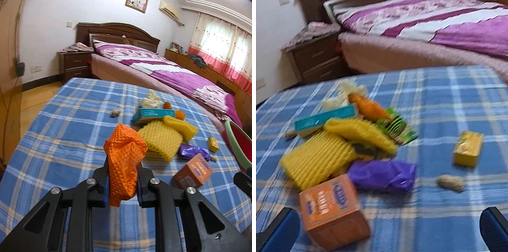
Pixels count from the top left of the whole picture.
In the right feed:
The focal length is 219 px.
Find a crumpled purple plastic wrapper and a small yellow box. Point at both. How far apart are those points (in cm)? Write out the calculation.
Crumpled purple plastic wrapper: at (382, 175), depth: about 21.6 cm
Small yellow box: at (467, 149), depth: about 22.8 cm
Difference in the image plane: about 9.6 cm
Depth difference = 22.8 - 21.6 = 1.2 cm
Straight-line distance = sqrt(difference in the image plane^2 + depth difference^2) = sqrt(9.6^2 + 1.2^2) = 9.7 cm
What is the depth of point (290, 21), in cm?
161.2
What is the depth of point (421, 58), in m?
0.957
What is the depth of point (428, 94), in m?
0.370
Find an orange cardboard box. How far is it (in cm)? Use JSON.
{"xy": [332, 211], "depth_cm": 16.4}
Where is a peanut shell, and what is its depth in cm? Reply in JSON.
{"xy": [450, 183], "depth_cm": 21.1}
